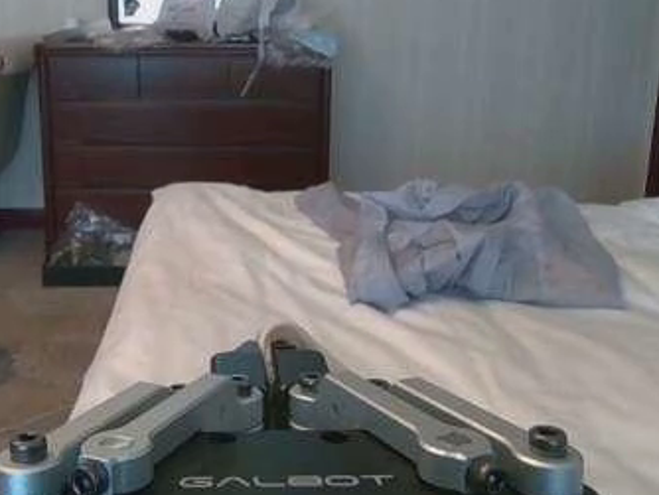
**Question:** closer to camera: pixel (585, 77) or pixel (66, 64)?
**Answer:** pixel (66, 64)

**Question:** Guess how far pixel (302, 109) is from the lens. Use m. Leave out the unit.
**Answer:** 3.04

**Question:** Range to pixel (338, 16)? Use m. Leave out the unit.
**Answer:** 3.44

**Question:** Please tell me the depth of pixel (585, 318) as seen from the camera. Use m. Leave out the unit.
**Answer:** 1.09

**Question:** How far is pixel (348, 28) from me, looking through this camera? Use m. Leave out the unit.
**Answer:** 3.46

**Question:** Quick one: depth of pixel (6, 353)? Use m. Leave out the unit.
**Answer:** 2.24

